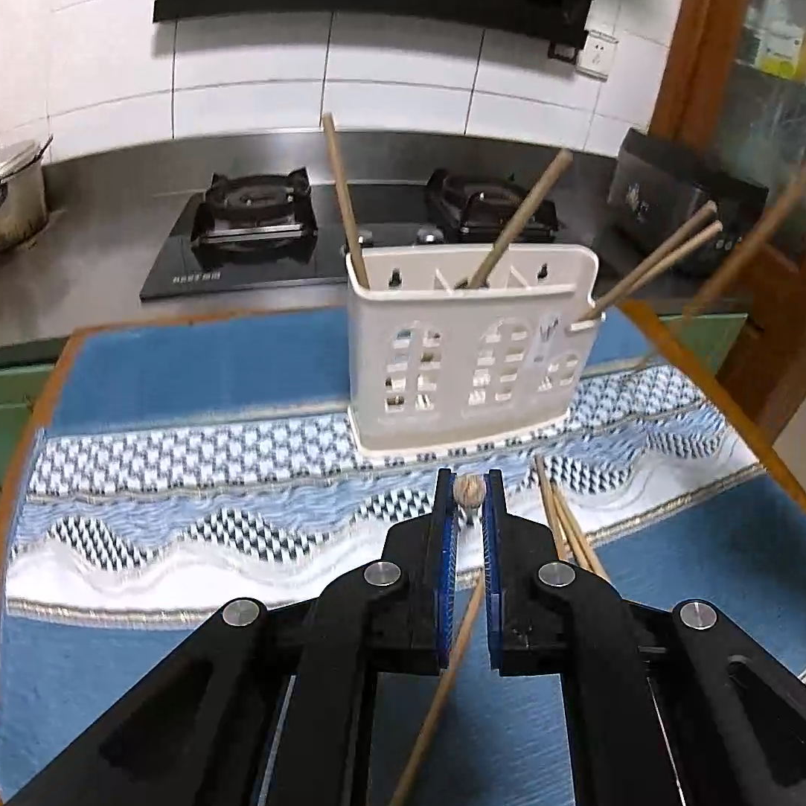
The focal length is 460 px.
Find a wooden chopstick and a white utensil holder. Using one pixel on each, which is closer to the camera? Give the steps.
Wooden chopstick: at (423, 740), depth ~ 18.7 cm
White utensil holder: at (449, 368), depth ~ 31.1 cm
Compare the depths: 18.7 < 31.1
Closer: wooden chopstick
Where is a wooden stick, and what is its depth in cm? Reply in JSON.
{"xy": [564, 156], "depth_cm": 22.5}
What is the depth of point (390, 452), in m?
0.350
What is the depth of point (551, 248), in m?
0.359
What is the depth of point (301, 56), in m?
0.727
